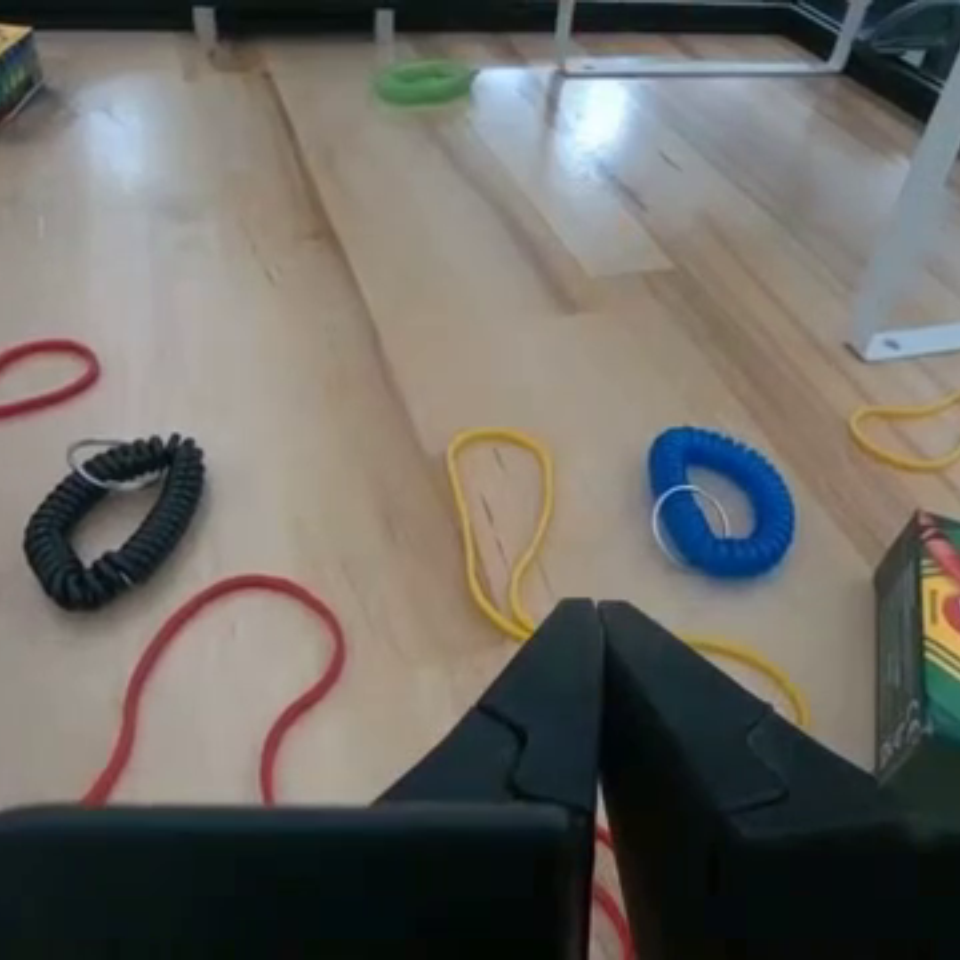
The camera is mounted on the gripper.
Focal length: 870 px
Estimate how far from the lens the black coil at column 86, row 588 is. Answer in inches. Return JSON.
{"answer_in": 8.1}
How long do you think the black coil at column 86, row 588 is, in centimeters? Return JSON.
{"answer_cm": 5.6}
